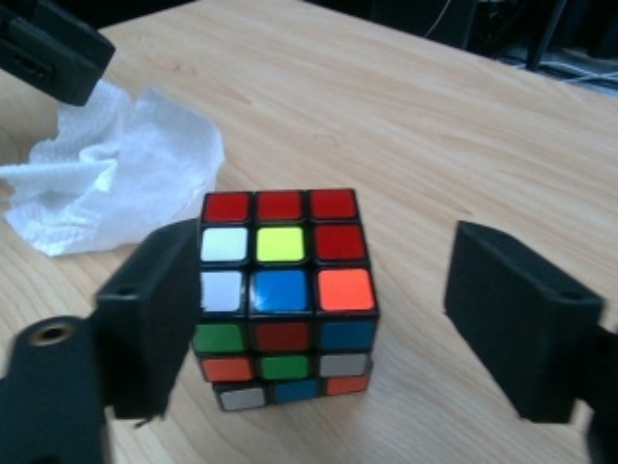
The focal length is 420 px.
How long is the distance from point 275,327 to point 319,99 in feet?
0.771

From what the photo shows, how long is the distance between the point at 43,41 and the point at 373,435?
0.218 meters

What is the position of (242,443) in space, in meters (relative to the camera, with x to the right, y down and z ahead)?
(-0.023, 0.074, 0.144)

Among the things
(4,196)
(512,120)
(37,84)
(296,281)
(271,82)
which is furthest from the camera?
(271,82)

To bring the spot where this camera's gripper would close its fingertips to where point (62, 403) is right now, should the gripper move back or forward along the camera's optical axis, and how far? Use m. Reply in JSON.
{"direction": "back", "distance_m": 0.062}

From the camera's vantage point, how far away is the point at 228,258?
0.123m

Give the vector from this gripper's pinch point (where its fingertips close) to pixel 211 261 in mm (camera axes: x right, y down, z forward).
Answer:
(-30, 0, 6)

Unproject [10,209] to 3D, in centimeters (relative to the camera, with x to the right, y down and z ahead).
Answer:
(-16.4, -1.2, 21.9)

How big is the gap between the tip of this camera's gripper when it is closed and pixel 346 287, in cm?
1.6

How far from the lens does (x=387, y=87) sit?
0.332 m

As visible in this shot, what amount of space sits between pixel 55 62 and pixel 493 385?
0.766ft

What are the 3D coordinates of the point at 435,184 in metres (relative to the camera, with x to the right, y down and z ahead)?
(0.073, -0.027, 0.247)

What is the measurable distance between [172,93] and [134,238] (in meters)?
0.166

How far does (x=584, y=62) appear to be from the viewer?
5.708 feet

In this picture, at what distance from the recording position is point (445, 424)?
0.496ft

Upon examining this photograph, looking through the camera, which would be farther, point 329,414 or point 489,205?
point 489,205

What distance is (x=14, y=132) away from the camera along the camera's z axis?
283mm

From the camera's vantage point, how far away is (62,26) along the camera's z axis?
0.203 meters

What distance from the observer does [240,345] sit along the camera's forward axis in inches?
4.64

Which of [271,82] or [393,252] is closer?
[393,252]

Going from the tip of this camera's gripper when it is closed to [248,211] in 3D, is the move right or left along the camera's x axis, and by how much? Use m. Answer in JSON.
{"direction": "left", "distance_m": 0.022}

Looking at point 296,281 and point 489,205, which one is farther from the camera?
point 489,205

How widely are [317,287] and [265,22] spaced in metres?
0.395

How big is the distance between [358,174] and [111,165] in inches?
5.39

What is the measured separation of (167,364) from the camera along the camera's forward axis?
0.245 ft

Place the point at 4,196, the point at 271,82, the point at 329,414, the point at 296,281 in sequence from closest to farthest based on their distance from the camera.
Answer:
the point at 296,281 < the point at 329,414 < the point at 4,196 < the point at 271,82

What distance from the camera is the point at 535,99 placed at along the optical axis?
32.2 cm
